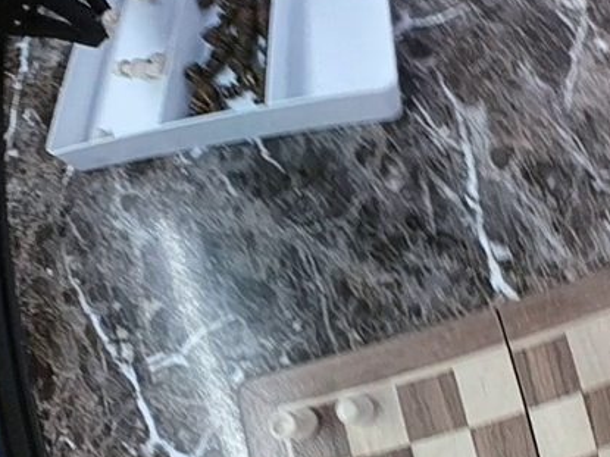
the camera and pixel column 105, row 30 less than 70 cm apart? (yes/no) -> yes
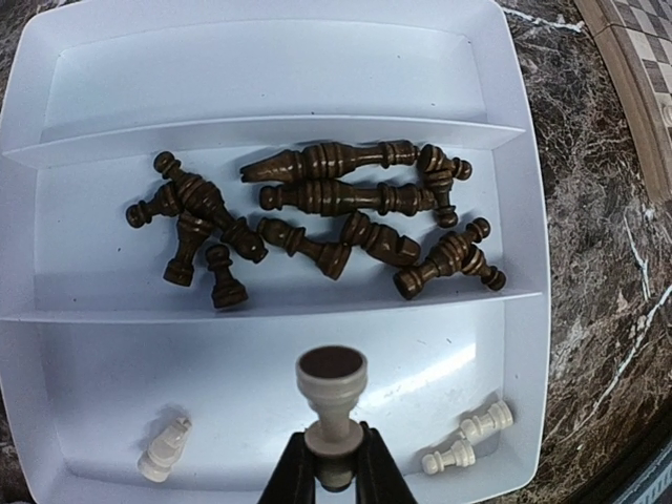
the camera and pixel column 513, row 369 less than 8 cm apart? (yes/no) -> no
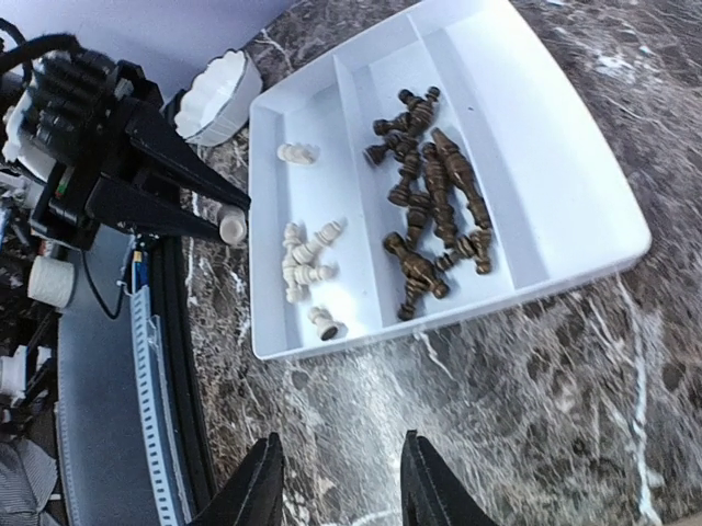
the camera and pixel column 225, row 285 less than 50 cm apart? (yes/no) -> yes
